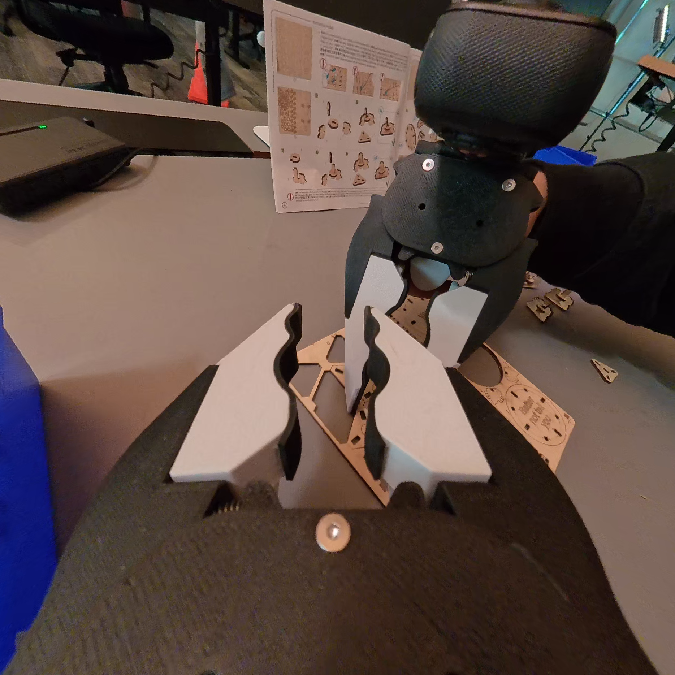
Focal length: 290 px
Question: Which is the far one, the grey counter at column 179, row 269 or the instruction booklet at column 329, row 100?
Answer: The instruction booklet.

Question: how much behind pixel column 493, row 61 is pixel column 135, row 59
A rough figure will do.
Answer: 1370 millimetres.

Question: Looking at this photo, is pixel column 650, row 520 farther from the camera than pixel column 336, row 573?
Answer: Yep.

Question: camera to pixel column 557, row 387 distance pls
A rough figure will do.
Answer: 277 millimetres.

